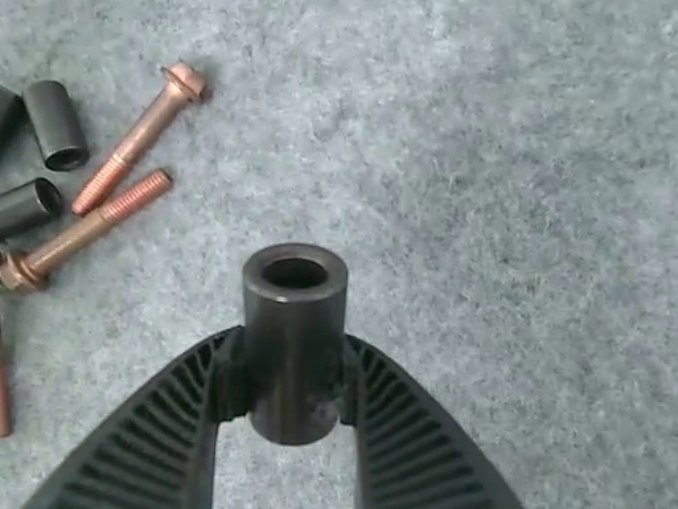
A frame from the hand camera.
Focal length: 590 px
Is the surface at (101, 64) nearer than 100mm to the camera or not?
no

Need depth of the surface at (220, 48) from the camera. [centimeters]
24.8cm

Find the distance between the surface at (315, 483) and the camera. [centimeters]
21.2cm

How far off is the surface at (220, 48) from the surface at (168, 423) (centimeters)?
18.9cm

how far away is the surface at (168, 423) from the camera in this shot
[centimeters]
9.9cm

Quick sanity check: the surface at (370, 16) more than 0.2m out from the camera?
yes

